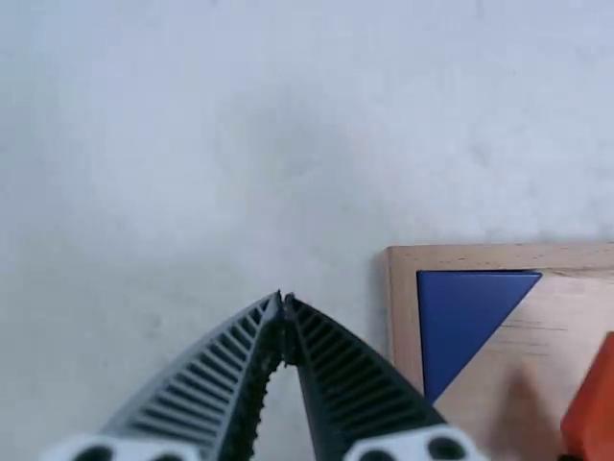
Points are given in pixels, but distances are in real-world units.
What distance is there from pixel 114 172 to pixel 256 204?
51mm

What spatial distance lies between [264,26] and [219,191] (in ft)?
0.216

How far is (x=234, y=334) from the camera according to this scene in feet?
0.364

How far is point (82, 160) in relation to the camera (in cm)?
15.4

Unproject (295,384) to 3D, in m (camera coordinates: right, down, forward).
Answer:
(0.000, 0.053, 0.146)

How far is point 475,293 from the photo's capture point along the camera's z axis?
5.75 inches

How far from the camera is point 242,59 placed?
0.163m

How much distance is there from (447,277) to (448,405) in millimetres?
43

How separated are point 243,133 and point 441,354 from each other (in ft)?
0.336

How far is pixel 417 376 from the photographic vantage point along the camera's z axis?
5.66 inches

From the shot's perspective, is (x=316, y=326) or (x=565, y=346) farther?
(x=565, y=346)

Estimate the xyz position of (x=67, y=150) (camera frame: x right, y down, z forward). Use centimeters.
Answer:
(-8.1, -2.6, 15.4)

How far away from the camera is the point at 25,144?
0.153m

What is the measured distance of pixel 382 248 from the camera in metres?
0.155

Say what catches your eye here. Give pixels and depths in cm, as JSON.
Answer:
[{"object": "white table", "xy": [241, 115], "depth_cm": 16.0}]

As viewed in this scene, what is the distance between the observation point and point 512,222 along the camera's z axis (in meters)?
0.160

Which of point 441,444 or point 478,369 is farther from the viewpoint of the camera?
point 478,369

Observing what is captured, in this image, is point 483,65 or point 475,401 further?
point 483,65
